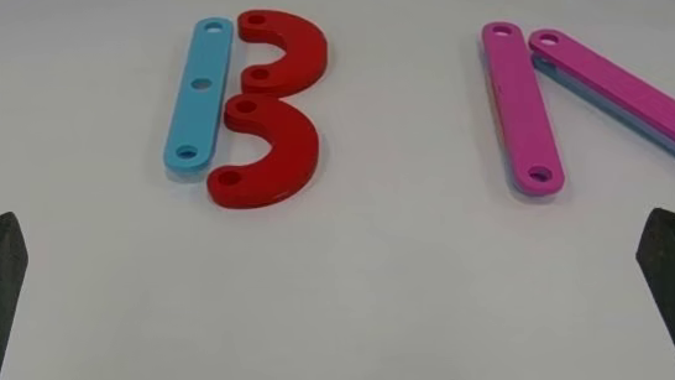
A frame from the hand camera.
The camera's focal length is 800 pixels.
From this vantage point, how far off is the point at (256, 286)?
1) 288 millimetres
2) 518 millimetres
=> 1)
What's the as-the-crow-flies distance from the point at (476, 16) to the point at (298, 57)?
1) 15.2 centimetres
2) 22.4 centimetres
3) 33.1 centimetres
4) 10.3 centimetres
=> 4)
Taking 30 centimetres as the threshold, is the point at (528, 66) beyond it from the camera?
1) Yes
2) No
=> 1)
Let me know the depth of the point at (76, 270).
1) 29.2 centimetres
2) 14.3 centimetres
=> 1)
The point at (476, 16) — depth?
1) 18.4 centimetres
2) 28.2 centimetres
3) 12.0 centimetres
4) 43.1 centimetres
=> 4)
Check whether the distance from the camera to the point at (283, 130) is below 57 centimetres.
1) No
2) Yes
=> 2)
